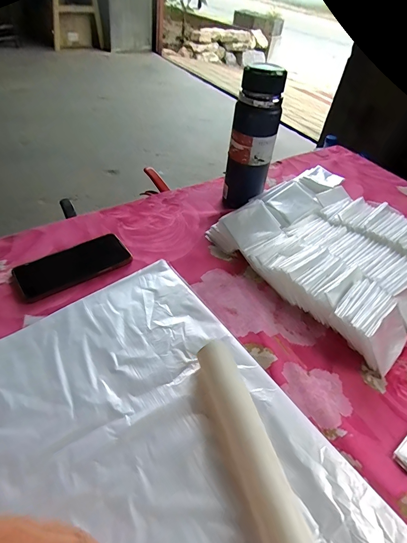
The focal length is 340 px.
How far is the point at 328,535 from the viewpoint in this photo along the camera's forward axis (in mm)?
305

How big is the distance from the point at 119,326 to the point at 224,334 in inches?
5.40

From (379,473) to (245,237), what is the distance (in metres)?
0.348

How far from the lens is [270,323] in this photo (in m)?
0.468

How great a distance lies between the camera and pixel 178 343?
428 millimetres

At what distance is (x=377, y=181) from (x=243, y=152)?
0.366 metres

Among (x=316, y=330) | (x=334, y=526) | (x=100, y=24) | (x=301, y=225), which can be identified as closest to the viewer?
(x=334, y=526)

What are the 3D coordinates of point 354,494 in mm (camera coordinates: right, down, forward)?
(146, 215, 327)

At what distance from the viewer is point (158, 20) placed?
7.849 ft

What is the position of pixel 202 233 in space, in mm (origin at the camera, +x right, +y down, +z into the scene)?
(-2, -66, 593)

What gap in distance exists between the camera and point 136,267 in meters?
0.520

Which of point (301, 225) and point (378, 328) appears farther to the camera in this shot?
point (301, 225)

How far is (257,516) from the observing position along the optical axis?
298 millimetres

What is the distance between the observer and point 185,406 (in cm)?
37.2

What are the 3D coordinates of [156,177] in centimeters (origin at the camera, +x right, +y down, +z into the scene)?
(-11.0, -22.1, 79.8)

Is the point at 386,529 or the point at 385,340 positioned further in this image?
the point at 385,340

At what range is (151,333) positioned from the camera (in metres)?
0.438

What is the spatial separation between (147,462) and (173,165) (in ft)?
4.789

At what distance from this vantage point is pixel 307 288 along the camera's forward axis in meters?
0.466

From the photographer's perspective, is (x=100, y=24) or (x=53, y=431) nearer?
(x=53, y=431)

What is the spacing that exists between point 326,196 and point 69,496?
1.887 feet

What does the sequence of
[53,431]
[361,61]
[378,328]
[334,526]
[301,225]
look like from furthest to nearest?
[361,61]
[301,225]
[378,328]
[53,431]
[334,526]

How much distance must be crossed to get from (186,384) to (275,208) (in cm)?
34.3
